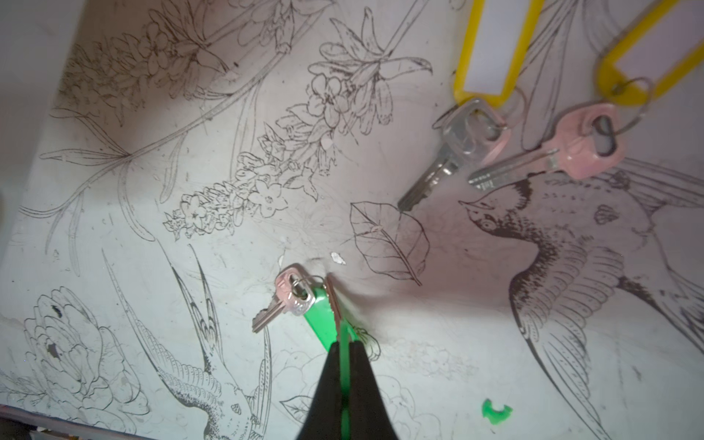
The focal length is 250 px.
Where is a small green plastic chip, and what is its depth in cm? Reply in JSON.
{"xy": [495, 413], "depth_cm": 12.8}
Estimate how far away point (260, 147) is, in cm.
12.9
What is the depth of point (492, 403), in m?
0.13
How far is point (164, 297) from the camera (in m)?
0.17
